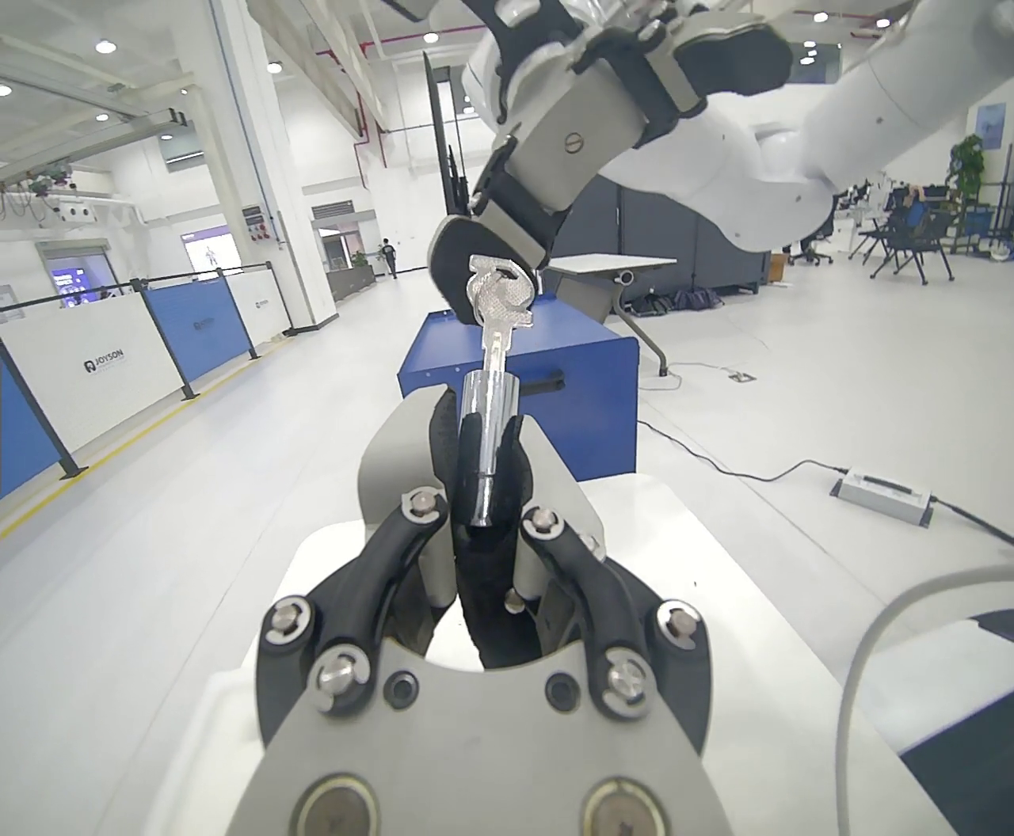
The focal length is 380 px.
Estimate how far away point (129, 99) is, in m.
4.24
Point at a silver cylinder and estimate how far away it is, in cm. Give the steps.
Position in the image: (491, 393)
Edge pixels: (477, 526), (493, 371)
Span in the image = √((493 - 477)² + (526 - 371)²) = 156 px
Actual span ≈ 4.8 cm
Distance from the camera = focal length · actual span / span in the image = 380 · 4.8 / 156 = 11.7 cm
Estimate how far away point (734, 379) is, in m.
2.41
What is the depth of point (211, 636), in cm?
117.6
